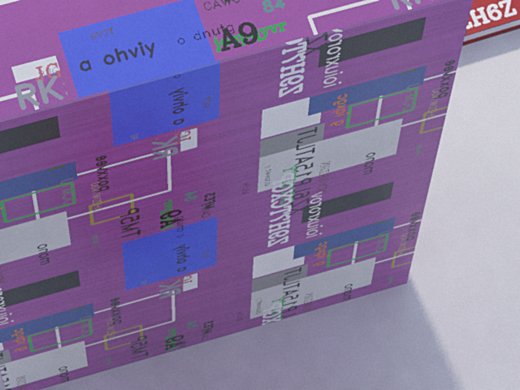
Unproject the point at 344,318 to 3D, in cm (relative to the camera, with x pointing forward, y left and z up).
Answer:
(105.7, -4.3, -6.3)

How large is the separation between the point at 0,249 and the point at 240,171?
0.106m

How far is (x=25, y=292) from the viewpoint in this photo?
0.923 m

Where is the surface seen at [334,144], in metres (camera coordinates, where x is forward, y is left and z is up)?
(0.885, -0.032, 0.022)

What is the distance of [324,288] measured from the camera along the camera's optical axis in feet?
3.391

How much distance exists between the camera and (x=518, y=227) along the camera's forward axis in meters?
1.081

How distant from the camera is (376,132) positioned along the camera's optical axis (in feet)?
2.915

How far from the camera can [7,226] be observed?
0.856 metres

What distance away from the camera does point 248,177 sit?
88.8cm

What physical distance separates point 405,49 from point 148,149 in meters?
0.110

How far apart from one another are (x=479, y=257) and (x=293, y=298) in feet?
0.350

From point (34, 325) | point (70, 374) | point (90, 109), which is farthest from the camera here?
point (70, 374)

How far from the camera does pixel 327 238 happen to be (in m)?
0.977

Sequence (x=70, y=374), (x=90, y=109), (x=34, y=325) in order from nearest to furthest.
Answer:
(x=90, y=109) < (x=34, y=325) < (x=70, y=374)

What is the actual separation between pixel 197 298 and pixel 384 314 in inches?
4.52

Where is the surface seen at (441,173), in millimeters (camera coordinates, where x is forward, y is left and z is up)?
(1093, -96, 11)

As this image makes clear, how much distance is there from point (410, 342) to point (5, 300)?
0.759ft

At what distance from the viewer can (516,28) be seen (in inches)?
44.52

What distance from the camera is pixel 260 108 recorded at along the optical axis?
2.732ft

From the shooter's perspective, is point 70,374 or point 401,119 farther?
point 70,374

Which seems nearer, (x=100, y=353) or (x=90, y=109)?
(x=90, y=109)

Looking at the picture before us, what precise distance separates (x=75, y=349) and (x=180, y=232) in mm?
116
